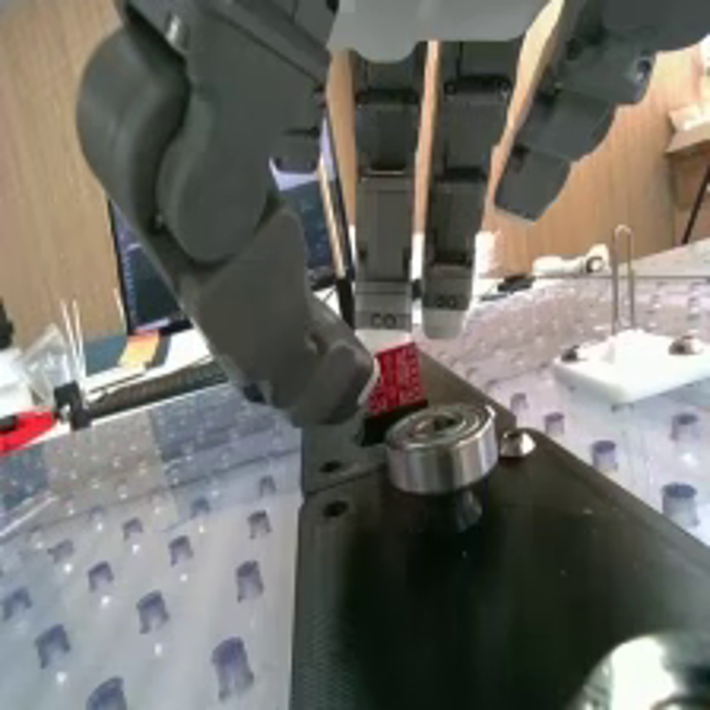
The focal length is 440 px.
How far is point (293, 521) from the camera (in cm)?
13.2
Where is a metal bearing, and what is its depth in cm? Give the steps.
Position in the image: (442, 448)
Opposite edges: (388, 448), (496, 448)
Size in pixels = 496 - 388 = 108 px
True size ≈ 2.2 cm
Depth = focal length × true size / size in pixels = 440 × 2.2 / 108 = 9.0 cm
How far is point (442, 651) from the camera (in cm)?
6.4
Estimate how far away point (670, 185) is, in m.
2.661
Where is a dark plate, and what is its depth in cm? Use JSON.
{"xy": [473, 587], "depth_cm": 7.5}
